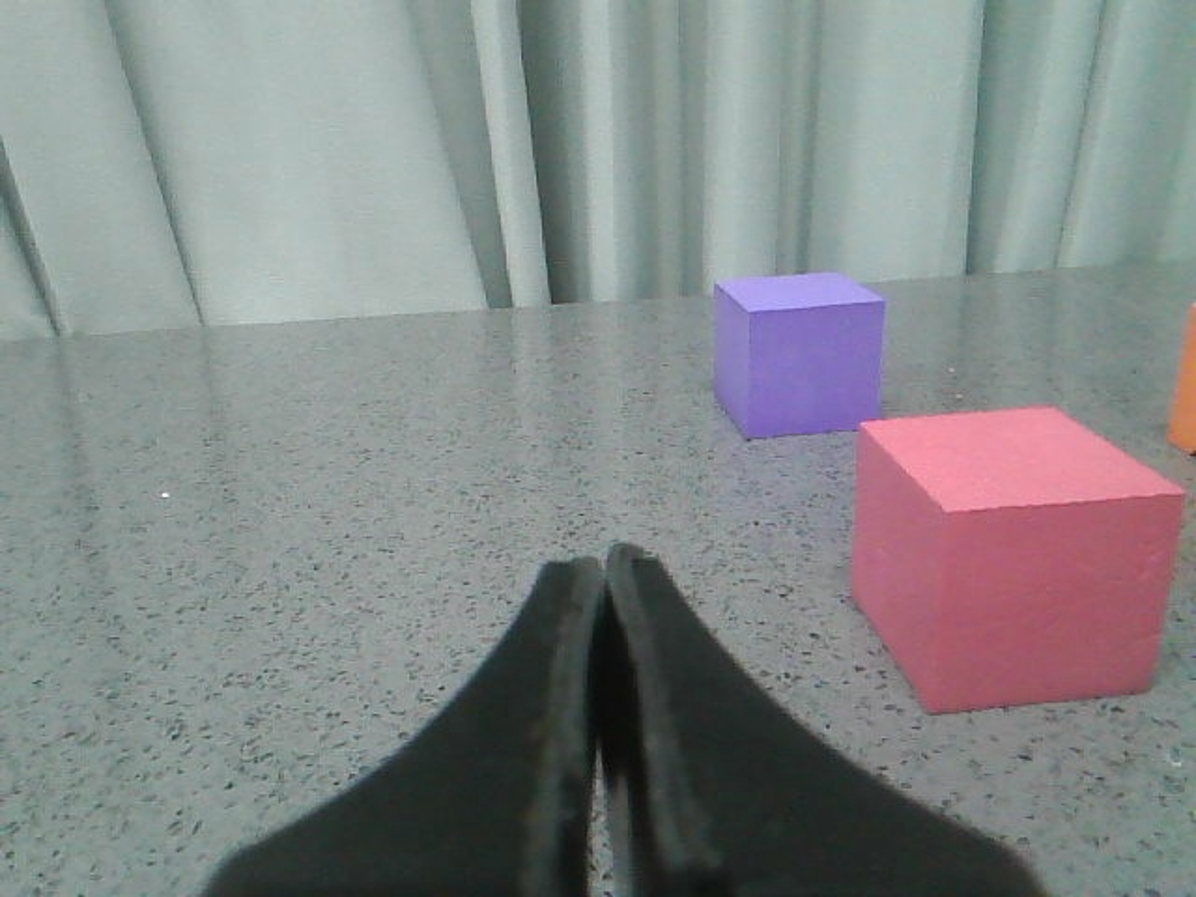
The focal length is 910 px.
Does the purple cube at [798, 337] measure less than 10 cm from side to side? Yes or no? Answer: Yes
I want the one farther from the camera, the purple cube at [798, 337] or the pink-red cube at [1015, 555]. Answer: That would be the purple cube.
